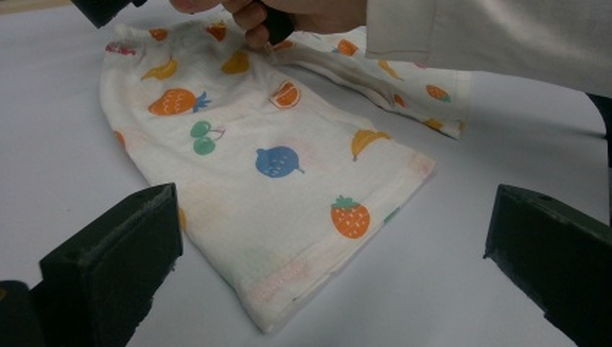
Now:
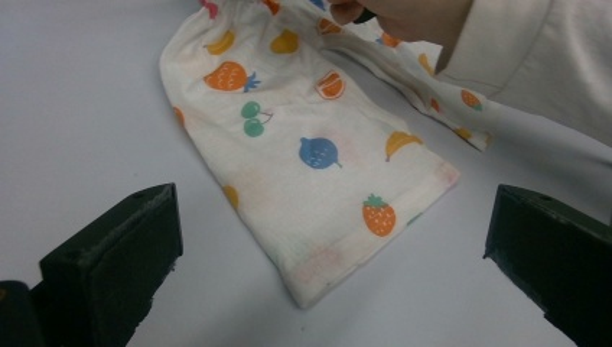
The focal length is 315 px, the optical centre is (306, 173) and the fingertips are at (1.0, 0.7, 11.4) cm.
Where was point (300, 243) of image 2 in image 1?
[260, 258]
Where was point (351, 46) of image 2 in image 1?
[305, 58]
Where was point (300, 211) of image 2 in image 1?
[259, 223]
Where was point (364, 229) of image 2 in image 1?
[334, 233]
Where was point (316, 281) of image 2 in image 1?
[280, 298]
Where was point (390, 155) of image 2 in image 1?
[357, 154]
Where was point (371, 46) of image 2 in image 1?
[326, 56]
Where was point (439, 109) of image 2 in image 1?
[404, 103]
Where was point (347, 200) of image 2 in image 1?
[312, 205]
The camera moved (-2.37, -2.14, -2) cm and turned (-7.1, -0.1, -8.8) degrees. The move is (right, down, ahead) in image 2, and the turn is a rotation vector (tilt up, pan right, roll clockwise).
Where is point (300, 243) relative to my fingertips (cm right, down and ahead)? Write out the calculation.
Same point in image 1: (260, 258)
Lens distortion: small
Corrected for the turn = (260, 258) rotated by (7.1, 0.1, 8.8) degrees = (252, 210)
Disparity in x = 252 - 300 = -48 px
Pixels from centre = 252 - 306 = -54 px
Depth = (focal length · move right - pixels from centre · move ahead) / disparity = (315 · (-2.37) - (-54) · (-2)) / (-48) = (-746.55 - 108) / (-48) = -854.55 / (-48) = 17.8 cm
Right of the camera = (x - centre x) · depth / focal length = (300 - 306) · 17.8 / 315 = -0.3 cm
Down from the camera = (y - centre y) · depth / focal length = (243 - 173) · 17.8 / 315 = 4.0 cm
From the fingertips = (right, down, depth) - fingertips = (-0.3, 4.0, 17.8) - (1.0, 0.7, 11.4) = (-1.3, 3.3, 6.4) cm
Between the fingers? no
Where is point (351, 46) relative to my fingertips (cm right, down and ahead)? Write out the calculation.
Same point in image 1: (305, 58)
Lens distortion: small
Corrected for the turn = (305, 58) rotated by (7.1, 0.1, 8.8) degrees = (327, 13)
Disparity in y = 13 - 46 = -33 px
Pixels from centre = 13 - 173 = -160 px
Depth = (focal length · move down - pixels from centre · move ahead) / disparity = (315 · (-2.14) - (-160) · (-2)) / (-33) = (-674.1 - 320) / (-33) = -994.1 / (-33) = 30.1 cm
Right of the camera = (x - centre x) · depth / focal length = (351 - 306) · 30.1 / 315 = 4.3 cm
Down from the camera = (y - centre y) · depth / focal length = (46 - 173) · 30.1 / 315 = -12.1 cm
From the fingertips = (right, down, depth) - fingertips = (4.3, -12.1, 30.1) - (1.0, 0.7, 11.4) = (3.3, -12.8, 18.7) cm
Between the fingers? no
